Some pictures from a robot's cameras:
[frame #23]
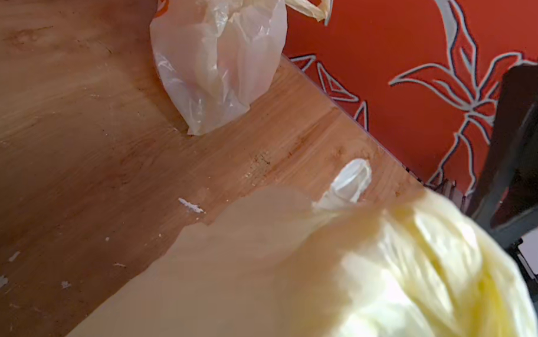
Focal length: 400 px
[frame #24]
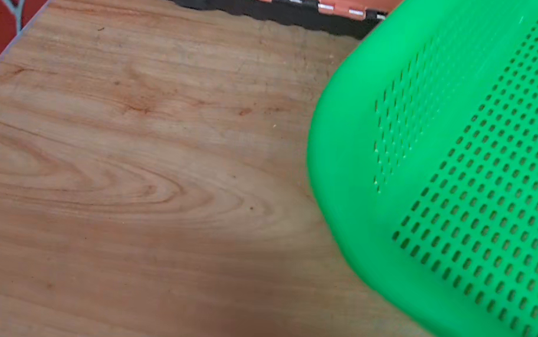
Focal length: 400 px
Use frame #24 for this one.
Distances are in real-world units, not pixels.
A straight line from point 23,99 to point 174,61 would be 10.1 cm long.
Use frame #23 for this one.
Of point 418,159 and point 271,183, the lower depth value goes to point 271,183.
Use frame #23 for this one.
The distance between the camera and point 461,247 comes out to 8.3 cm.
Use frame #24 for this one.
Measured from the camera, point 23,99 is 28.9 cm away.
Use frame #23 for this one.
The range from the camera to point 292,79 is 70.7 cm.
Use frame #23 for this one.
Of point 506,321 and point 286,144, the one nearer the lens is point 506,321.
